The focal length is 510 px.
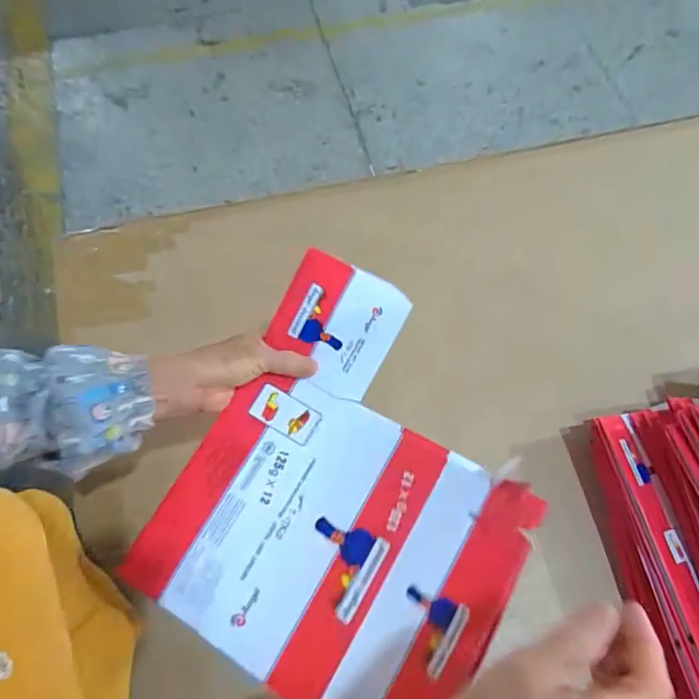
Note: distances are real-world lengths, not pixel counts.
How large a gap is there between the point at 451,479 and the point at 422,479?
0.026 meters

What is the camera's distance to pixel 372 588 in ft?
1.349

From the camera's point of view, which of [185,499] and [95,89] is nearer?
[185,499]

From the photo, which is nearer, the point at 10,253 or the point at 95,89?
the point at 10,253

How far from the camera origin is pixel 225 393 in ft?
1.528

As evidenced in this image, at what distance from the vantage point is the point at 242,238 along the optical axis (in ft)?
2.364

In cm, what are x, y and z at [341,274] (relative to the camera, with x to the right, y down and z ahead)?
(-0.7, -6.9, 47.9)

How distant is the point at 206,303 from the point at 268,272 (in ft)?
0.304

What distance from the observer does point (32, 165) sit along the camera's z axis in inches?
62.87

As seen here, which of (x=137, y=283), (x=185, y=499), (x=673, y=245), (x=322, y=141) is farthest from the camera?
(x=322, y=141)

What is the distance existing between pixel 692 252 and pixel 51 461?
93.4 cm

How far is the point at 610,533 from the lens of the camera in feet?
1.886

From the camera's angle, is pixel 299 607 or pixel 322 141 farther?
pixel 322 141

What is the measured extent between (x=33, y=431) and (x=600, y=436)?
56.9 cm

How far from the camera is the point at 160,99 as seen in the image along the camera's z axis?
5.520ft

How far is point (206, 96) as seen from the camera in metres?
1.669

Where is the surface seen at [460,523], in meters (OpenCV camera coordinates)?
(0.090, 0.140, 0.397)

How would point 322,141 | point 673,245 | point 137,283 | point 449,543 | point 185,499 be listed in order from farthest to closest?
1. point 322,141
2. point 673,245
3. point 137,283
4. point 185,499
5. point 449,543

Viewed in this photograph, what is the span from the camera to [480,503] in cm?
39.4

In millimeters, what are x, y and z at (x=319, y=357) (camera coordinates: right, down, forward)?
(-28, 9, 483)

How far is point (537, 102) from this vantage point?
1765mm

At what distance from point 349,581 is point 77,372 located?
0.914 feet

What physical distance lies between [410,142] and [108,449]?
166.8cm
